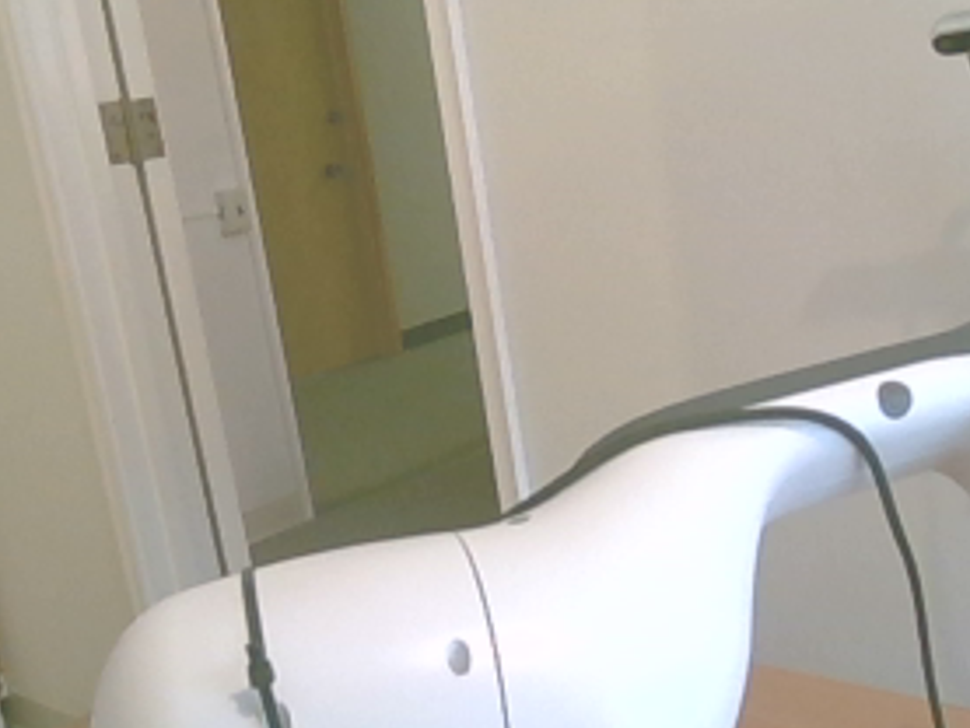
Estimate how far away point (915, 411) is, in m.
0.498
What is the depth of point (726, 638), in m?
0.404
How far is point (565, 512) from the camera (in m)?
0.424
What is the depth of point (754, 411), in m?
0.475
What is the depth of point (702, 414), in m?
0.469
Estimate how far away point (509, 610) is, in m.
0.383
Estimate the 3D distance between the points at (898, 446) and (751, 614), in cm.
11.4
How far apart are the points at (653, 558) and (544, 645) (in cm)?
4.8
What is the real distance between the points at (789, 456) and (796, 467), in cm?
0.8
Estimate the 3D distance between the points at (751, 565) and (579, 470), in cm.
6.8
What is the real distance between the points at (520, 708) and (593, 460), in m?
0.112
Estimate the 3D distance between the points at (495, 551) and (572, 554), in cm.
2.2
